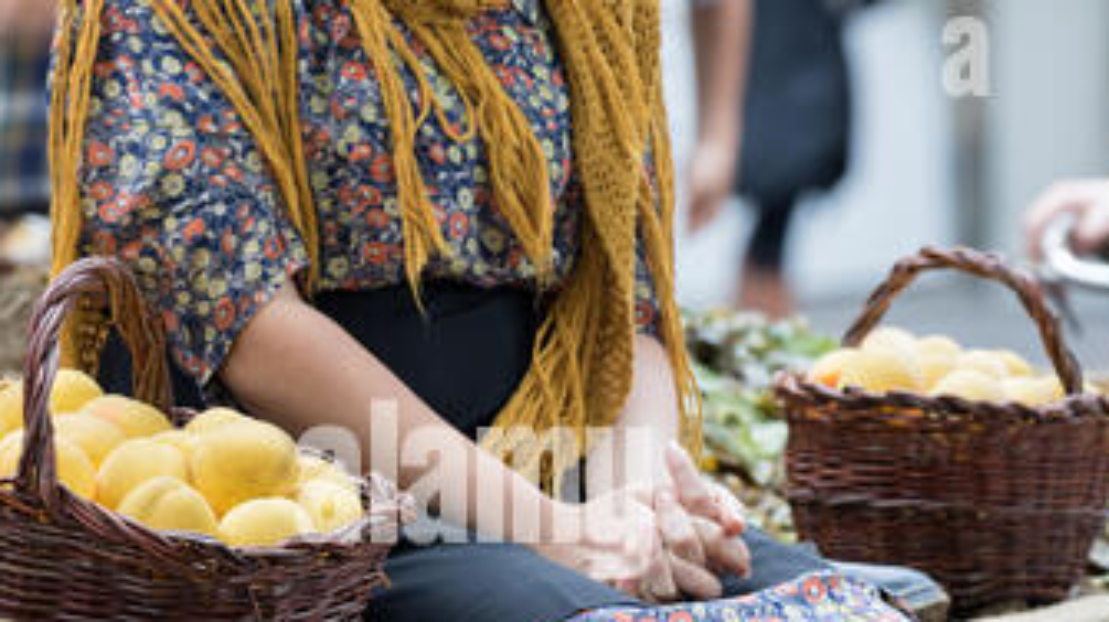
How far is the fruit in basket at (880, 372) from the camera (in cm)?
442.6
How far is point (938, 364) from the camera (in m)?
4.489
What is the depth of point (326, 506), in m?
3.713
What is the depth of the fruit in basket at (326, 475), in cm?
377.1
